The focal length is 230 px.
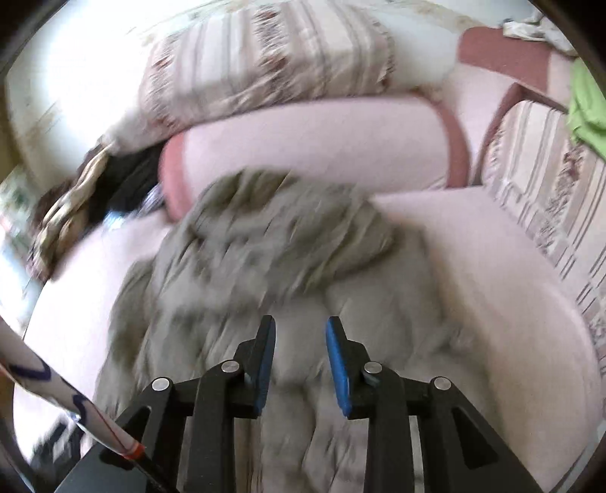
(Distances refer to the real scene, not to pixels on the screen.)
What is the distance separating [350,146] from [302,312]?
0.377m

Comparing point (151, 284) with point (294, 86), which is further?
point (294, 86)

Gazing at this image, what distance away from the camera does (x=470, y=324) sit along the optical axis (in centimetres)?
25.7

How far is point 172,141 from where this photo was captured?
1.535 ft

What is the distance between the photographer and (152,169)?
20.62 inches

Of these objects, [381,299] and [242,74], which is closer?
[381,299]

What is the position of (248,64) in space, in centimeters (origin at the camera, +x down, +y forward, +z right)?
(-40.3, 34.5, -10.8)

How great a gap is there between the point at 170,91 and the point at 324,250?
49.9 centimetres

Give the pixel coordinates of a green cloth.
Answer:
(586, 110)

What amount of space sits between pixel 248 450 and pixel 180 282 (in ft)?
0.649

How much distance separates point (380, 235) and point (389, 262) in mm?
34

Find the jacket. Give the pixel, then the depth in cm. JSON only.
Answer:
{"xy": [273, 265], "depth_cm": 24.0}

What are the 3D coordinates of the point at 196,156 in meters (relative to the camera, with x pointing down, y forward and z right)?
(-0.233, 0.449, -0.235)

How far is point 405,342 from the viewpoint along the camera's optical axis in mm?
218

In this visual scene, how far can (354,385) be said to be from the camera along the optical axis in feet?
0.222

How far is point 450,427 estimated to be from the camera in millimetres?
42

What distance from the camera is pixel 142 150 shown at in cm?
50.1

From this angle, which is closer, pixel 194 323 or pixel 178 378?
pixel 178 378

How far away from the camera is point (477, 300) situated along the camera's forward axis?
0.279 meters
